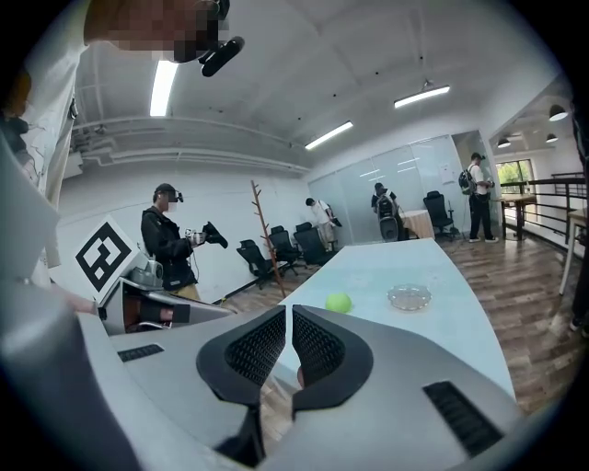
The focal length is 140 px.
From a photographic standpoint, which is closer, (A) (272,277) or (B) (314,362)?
(B) (314,362)

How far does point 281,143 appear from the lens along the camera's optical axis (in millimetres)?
3386

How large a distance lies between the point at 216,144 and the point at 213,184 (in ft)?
2.93

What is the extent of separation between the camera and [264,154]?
332.7 cm

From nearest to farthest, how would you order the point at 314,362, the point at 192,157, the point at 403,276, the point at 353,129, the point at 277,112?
the point at 314,362 → the point at 403,276 → the point at 192,157 → the point at 277,112 → the point at 353,129

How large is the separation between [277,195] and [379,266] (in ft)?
11.19

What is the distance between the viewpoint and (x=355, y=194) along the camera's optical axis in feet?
11.85

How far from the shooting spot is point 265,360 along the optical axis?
74 mm

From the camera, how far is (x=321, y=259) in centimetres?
223.6

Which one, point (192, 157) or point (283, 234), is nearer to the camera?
point (192, 157)

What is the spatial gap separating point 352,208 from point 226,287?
3.73m

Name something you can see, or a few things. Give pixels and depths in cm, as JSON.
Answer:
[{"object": "vegetable", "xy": [339, 304], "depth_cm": 45.4}]

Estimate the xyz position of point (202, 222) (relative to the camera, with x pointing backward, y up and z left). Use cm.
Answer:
(-240.4, 25.1, 174.9)

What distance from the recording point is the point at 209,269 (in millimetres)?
2383

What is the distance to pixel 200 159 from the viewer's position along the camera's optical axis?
207.3 cm

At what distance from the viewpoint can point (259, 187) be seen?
3.42 metres

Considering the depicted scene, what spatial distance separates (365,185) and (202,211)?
396.1cm

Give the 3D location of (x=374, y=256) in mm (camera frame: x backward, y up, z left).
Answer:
(-896, -149, -573)
